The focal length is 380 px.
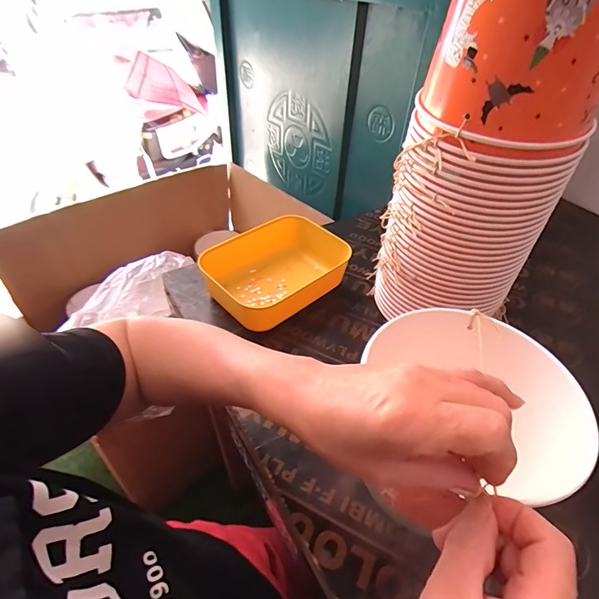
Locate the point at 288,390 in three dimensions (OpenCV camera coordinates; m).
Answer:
(-0.007, 0.058, 0.240)

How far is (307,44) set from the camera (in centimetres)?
88.3

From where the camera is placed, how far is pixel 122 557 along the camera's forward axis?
247mm

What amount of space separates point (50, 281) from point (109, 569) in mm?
1035

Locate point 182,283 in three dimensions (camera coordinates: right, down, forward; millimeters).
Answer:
(-174, -23, 563)

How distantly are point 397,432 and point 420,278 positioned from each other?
29.4 cm

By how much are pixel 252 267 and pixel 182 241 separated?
29.04 inches

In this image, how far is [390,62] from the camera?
733 mm

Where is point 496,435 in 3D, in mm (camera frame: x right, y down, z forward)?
(92, 64, 178)

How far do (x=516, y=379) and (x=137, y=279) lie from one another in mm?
573

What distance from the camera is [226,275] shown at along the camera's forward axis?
1.799 feet

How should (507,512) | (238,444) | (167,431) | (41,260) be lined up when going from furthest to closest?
(41,260), (167,431), (238,444), (507,512)

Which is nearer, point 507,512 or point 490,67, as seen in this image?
point 507,512

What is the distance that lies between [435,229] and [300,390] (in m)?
0.255

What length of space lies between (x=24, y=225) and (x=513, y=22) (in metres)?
1.090

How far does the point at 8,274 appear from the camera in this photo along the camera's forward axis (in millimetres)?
1014

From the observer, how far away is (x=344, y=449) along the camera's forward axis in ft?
0.687

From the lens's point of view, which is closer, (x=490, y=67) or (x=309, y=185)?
(x=490, y=67)

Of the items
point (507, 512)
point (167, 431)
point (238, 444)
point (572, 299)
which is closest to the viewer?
point (507, 512)

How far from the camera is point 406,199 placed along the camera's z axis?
413 mm

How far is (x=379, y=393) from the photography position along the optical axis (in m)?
0.200

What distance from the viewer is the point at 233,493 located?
1010 mm

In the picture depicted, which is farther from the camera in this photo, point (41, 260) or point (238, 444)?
point (41, 260)
